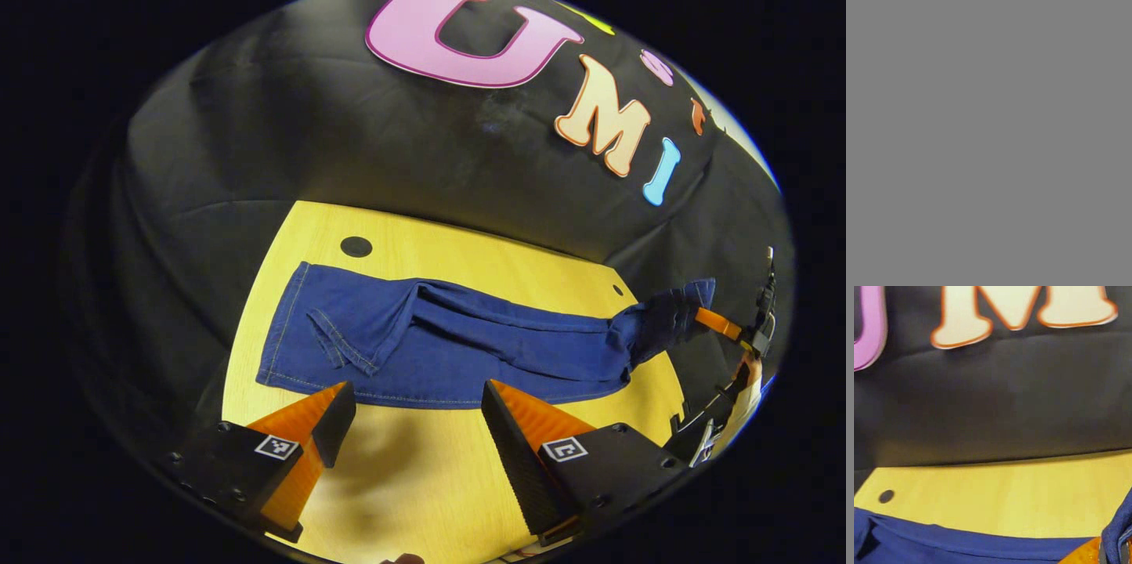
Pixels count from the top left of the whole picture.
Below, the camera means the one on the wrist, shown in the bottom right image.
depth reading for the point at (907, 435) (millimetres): 648
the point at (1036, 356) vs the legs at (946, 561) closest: legs at (946, 561)
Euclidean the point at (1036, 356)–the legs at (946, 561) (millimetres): 468
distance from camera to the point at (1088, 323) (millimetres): 431
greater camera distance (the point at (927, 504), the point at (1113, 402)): point at (927, 504)
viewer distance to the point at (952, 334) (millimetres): 475
